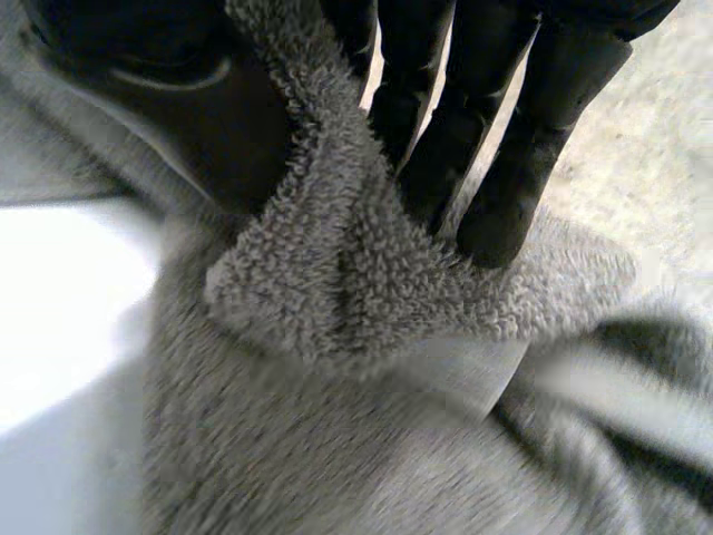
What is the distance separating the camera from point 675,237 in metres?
0.557

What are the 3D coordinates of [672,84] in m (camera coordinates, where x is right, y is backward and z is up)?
(0.384, -0.522, 0.216)

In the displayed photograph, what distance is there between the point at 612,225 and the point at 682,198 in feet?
0.270

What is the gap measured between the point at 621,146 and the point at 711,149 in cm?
9.4

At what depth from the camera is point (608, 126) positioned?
56.0 centimetres

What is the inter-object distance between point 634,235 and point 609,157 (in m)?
0.109

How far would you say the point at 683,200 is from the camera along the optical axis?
1.787 feet

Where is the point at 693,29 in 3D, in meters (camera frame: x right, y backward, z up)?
(0.393, -0.502, 0.270)

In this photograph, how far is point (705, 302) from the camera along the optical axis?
56.0 cm

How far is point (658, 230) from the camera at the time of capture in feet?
1.848

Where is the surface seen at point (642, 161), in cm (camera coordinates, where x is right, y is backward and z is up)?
(36.9, -55.3, 13.1)

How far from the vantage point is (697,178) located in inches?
21.00

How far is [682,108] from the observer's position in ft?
1.718

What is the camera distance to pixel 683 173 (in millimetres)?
538

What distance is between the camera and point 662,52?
0.519 m
